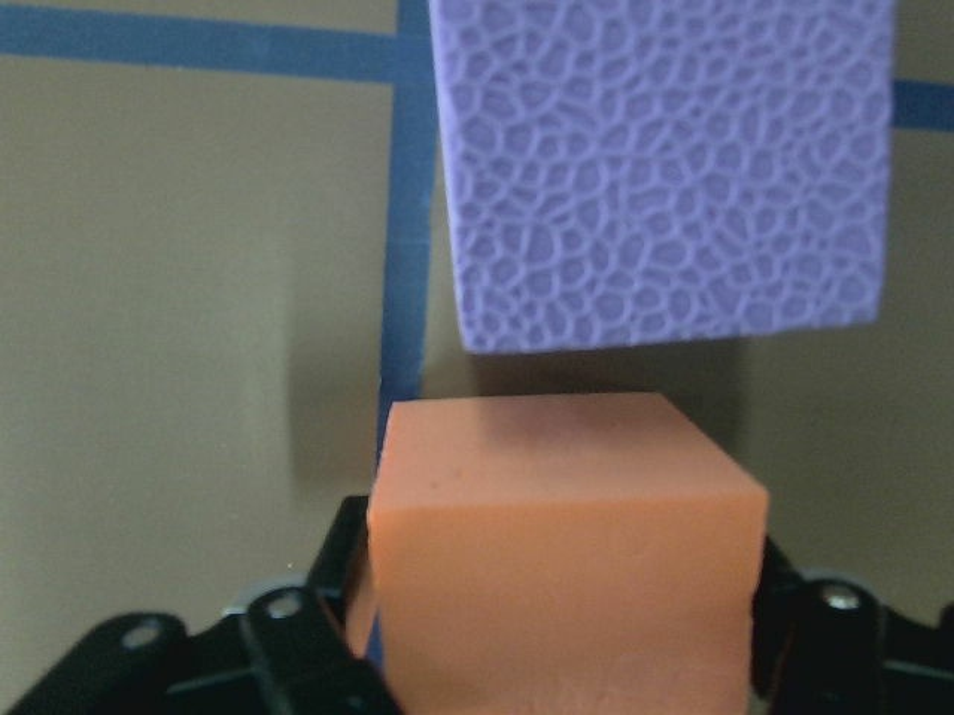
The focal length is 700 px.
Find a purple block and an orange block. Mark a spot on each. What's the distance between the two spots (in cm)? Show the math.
Purple block: pixel (665, 164), depth ≈ 9.1 cm
Orange block: pixel (565, 538), depth ≈ 11.1 cm
Offset across the image ≈ 5.5 cm
Depth offset = 11.1 - 9.1 = 2.0 cm
Distance = √(offset across the image² + depth offset²) = √(5.5² + 2.0²) = 5.9 cm
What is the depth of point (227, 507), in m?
0.167
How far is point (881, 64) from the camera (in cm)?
8.9
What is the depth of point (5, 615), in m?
0.171
